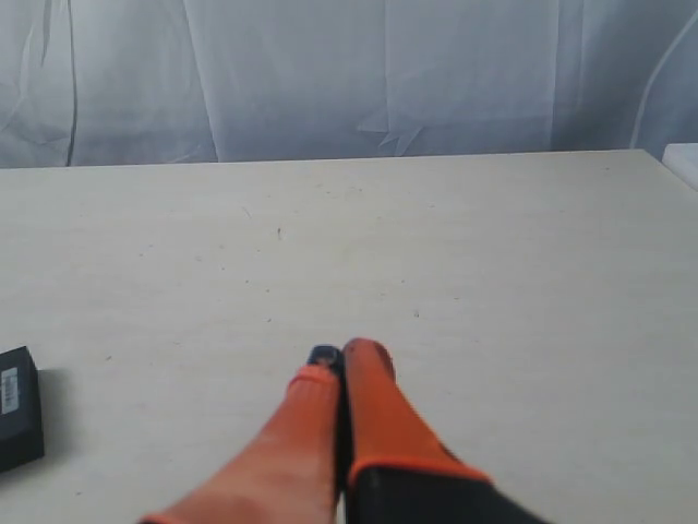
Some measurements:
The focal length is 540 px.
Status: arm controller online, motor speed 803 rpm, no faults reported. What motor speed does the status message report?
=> 803 rpm
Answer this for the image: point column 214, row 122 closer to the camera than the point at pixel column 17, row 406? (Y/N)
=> N
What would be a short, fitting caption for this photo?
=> Gripper over a mostly bare table
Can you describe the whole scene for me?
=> A pale, speckled table fills most of the view, with a greyish-blue sheet of material hanging behind it. Orange and black gripper fingers reach in from the bottom, and a dark object with a white label sits at the left. A white object is partly visible at the right edge.
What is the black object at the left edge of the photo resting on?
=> The black object is resting on the pale tabletop.
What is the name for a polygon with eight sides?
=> A polygon with eight sides is called an octagon.
